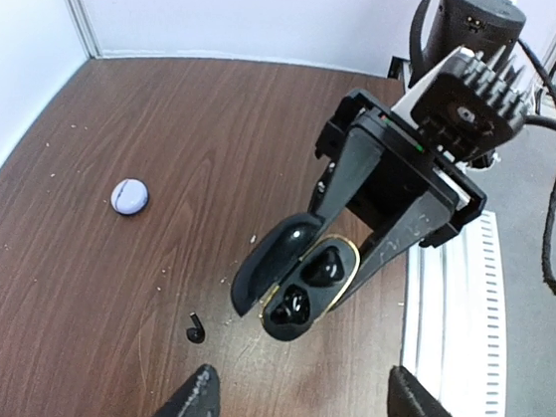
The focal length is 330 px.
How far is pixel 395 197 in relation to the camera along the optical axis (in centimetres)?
18.1

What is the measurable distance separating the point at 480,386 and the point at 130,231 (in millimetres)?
454

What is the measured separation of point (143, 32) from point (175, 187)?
0.454 meters

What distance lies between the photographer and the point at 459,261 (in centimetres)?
36.1

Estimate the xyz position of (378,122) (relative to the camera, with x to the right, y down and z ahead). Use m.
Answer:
(0.052, -0.045, 0.166)

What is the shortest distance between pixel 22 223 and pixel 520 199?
29.66 inches

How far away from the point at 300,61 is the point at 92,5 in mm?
508

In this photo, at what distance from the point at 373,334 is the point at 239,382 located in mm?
147

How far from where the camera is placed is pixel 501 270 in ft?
1.147

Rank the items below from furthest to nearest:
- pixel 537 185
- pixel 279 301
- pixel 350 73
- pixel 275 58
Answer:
1. pixel 275 58
2. pixel 350 73
3. pixel 537 185
4. pixel 279 301

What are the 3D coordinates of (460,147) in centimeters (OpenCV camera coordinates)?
(7.4, -2.5, 12.1)

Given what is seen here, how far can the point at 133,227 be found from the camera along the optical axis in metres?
0.407

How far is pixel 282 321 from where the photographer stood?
0.451 feet

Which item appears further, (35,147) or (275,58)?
(275,58)

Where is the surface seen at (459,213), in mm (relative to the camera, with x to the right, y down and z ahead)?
(103, 3, 171)

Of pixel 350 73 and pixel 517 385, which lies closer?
pixel 517 385

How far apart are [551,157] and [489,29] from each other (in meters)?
0.467

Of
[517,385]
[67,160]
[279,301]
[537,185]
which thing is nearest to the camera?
[279,301]

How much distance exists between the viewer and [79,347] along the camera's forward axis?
0.322m

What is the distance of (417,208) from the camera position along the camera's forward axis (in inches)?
6.03

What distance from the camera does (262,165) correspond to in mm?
452

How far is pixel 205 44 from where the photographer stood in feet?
2.134

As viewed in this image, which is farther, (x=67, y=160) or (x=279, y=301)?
(x=67, y=160)
